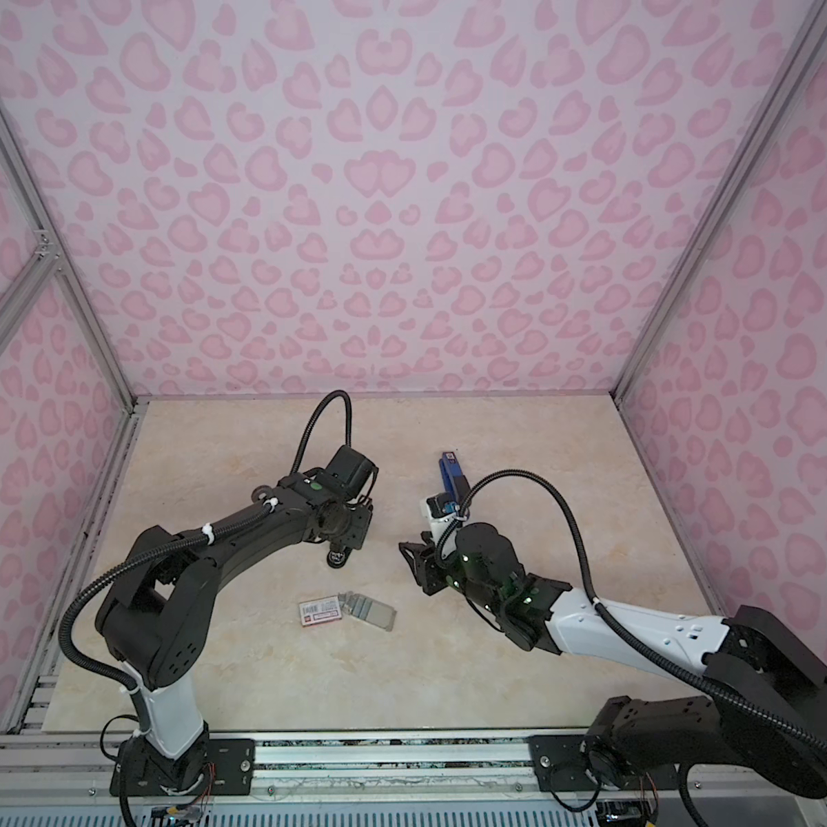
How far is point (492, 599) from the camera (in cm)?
67.5
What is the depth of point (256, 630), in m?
0.88
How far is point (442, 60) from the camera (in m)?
0.77
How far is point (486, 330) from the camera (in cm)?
113.1
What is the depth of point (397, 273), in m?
1.03
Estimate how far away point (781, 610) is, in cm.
83.9
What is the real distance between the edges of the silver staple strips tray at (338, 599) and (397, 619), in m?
0.11
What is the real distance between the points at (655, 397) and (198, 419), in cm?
103.8
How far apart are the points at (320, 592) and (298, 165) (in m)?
0.74
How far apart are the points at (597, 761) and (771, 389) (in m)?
0.65
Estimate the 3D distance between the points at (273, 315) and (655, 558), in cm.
89.4
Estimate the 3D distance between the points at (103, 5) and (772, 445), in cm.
121.1
